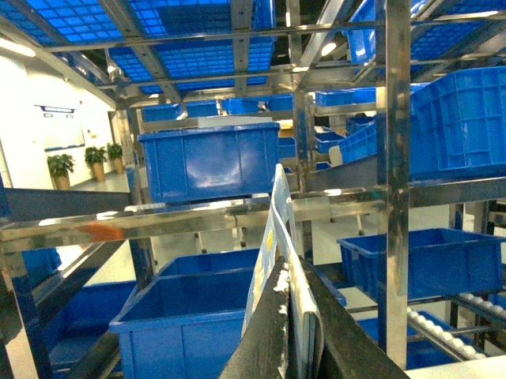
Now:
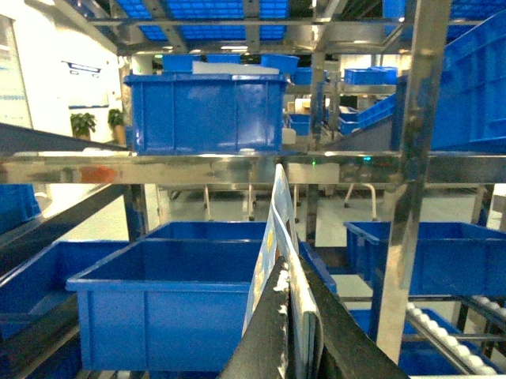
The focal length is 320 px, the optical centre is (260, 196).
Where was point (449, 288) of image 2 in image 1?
[438, 289]
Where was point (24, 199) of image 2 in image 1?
[48, 253]
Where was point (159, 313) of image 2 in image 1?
[195, 343]
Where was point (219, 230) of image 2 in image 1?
[223, 260]
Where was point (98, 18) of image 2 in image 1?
[105, 83]
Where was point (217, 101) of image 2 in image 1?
[221, 149]
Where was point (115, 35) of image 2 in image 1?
[115, 92]
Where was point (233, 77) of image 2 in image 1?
[234, 128]
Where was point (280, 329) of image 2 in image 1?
on the gripper
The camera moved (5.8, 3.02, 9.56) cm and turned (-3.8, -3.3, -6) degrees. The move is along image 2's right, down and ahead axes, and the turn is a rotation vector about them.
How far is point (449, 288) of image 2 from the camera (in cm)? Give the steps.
In image 1: (438, 289)
Lens distortion: small
With the camera's turn undone = (438, 289) rotated by (3.8, 3.3, 6) degrees = (449, 288)
Shift in x = 449 - 449 = 0 px, too small to triangulate
Estimated depth ~ 93.4 cm
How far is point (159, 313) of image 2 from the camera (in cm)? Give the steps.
In image 1: (195, 343)
Lens distortion: small
With the camera's turn undone = (195, 343) rotated by (3.8, 3.3, 6) degrees = (202, 310)
Shift in x = 202 - 159 = 43 px
Pixels from centre = 202 - 260 = -58 px
Depth = (focal length * move right - pixels from centre * move ahead) / shift = (320 * 5.8 - (-58) * 9.56) / 43 = (1856 - (-554.48)) / 43 = 2410.48 / 43 = 56.1 cm
